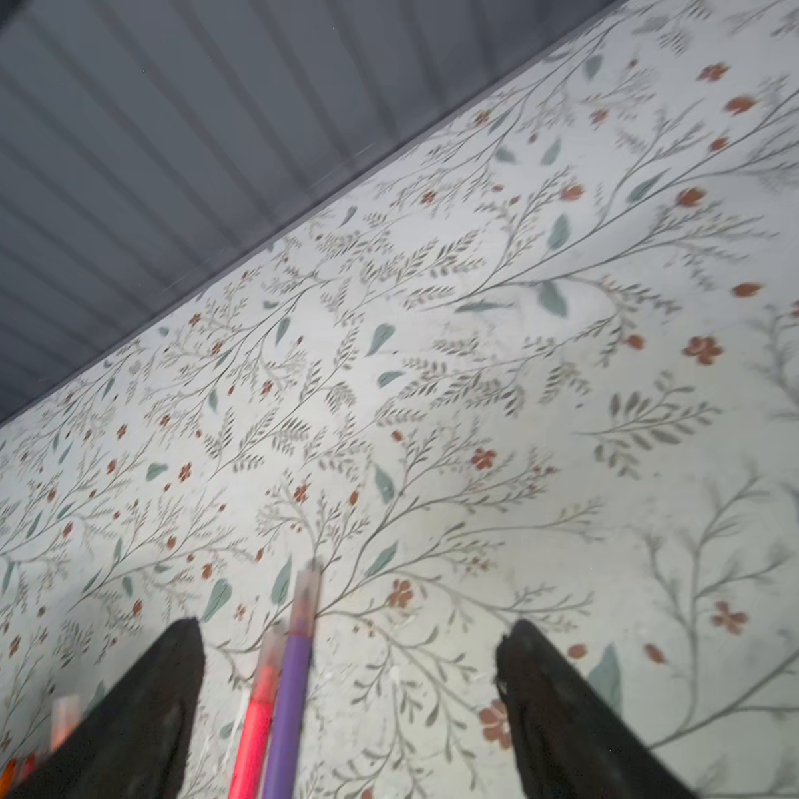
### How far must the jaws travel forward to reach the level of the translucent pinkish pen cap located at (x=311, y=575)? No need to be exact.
approximately 15 cm

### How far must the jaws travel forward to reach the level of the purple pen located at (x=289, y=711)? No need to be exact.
approximately 9 cm

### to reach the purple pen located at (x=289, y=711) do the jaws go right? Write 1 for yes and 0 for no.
0

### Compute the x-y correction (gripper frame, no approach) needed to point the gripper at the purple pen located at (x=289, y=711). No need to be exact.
3 cm left, 18 cm down

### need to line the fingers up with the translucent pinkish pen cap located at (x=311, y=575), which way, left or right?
left

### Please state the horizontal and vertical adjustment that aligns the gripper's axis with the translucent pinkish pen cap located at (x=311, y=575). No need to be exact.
2 cm left, 14 cm down

